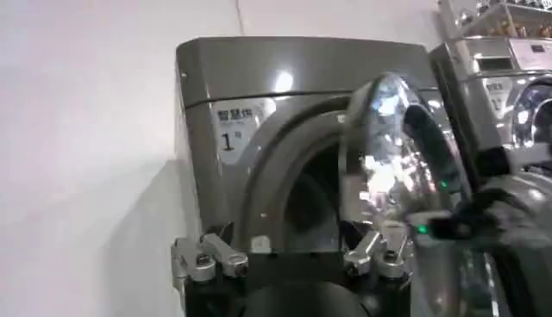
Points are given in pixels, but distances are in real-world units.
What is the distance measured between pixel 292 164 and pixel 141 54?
113.0 centimetres

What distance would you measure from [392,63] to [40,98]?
4.211 ft

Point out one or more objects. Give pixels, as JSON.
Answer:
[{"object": "door", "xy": [392, 163]}]

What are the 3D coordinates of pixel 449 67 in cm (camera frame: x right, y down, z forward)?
(49.8, -27.3, 81.4)

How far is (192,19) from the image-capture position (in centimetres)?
147.1

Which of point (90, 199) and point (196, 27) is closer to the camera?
point (90, 199)

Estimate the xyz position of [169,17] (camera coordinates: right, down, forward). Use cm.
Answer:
(-54.0, -72.8, 142.3)

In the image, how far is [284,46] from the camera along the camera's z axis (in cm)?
59.4

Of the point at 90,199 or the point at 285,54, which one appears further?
the point at 90,199

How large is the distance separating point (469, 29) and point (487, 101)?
1.671 metres

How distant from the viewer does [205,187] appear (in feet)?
1.652

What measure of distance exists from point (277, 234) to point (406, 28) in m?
2.220

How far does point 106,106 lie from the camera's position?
1.197 meters

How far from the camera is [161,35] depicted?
54.39 inches

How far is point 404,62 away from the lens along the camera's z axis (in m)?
0.724

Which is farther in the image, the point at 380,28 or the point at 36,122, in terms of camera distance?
the point at 380,28

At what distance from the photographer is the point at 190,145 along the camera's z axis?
52.3 centimetres

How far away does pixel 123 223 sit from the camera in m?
1.106
